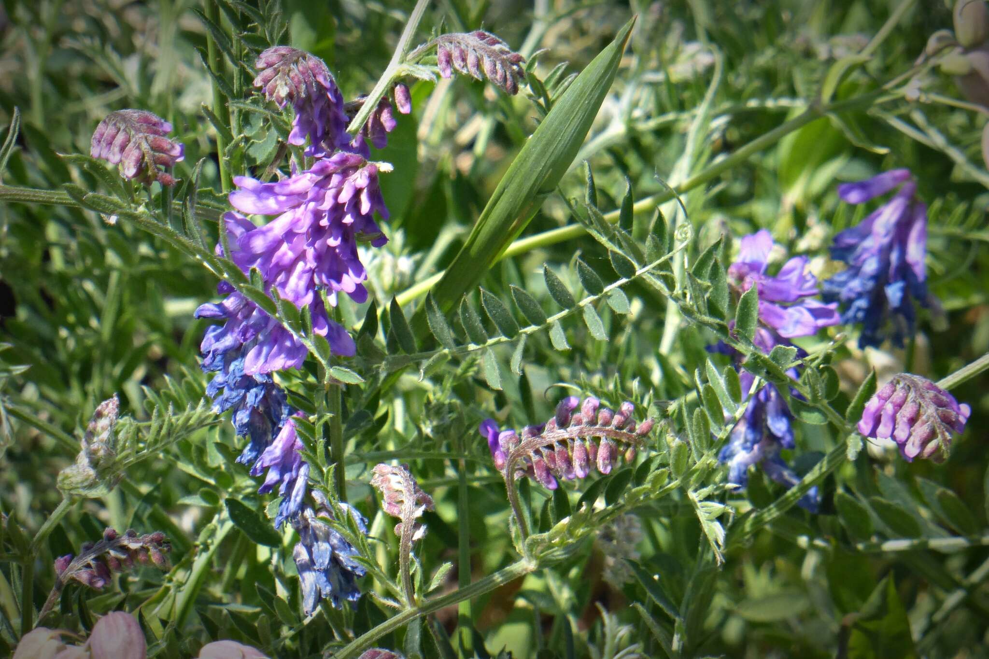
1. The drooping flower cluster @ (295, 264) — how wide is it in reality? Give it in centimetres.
2.5
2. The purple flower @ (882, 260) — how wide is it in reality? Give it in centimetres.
2.3
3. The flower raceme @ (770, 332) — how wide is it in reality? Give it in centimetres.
2.5
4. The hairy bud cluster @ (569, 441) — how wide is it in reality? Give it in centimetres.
1.4
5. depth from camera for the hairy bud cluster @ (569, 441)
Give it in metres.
0.228
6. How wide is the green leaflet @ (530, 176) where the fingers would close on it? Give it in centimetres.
0.9
